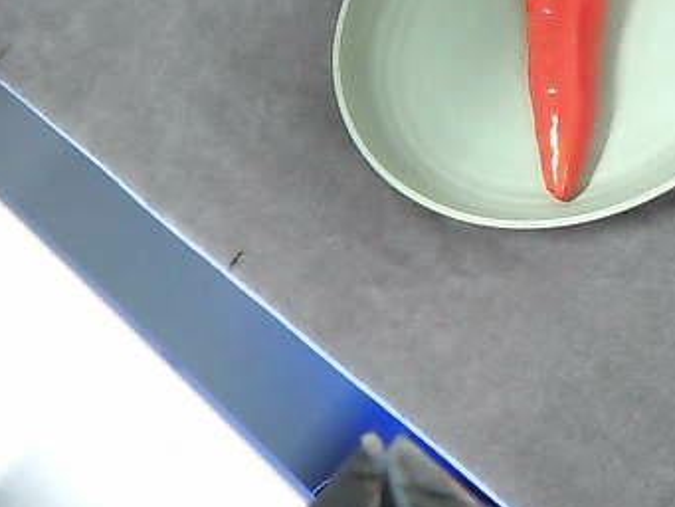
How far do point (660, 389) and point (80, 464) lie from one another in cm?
25.9

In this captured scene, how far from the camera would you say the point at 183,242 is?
17.55 inches

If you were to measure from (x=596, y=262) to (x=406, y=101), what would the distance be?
0.122 m

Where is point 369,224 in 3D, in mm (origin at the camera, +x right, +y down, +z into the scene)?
(14, -13, 407)

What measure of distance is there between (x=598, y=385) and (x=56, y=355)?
26.0 cm

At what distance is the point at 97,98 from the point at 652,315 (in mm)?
315

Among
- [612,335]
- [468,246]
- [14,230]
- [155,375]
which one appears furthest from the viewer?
[14,230]

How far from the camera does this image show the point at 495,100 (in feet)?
1.322

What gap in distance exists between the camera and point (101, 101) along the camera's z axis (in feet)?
1.623

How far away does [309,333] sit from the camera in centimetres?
39.6

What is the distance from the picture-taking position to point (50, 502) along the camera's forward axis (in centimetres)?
41.4

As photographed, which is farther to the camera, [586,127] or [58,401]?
[58,401]

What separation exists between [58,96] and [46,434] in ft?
0.625

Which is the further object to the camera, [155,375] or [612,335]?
[155,375]

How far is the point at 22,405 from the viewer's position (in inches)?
17.31

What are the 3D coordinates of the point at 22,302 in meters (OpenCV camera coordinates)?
(-0.160, 0.025, 0.465)

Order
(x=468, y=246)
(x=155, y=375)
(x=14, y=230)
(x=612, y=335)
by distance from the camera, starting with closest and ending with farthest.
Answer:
(x=612, y=335) < (x=468, y=246) < (x=155, y=375) < (x=14, y=230)

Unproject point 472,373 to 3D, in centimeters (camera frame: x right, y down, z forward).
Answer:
(5.5, 4.9, 36.3)

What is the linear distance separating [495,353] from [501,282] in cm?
3.1

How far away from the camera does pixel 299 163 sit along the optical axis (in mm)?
433

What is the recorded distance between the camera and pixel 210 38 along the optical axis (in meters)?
0.483

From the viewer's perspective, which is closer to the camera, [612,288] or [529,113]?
[612,288]

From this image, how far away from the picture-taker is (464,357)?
36.6cm
